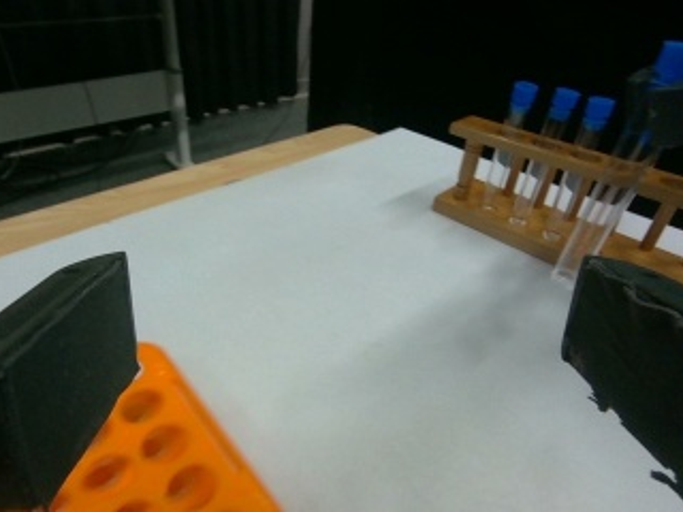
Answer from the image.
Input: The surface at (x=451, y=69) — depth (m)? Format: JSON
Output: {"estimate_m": 1.139}
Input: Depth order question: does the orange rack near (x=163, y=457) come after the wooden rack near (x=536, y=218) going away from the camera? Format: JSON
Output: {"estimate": false}
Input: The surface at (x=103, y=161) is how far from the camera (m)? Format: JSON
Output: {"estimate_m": 1.857}
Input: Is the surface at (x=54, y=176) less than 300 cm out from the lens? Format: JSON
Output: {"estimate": true}
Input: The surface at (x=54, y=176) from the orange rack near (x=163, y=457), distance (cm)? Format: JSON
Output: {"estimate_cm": 191.1}
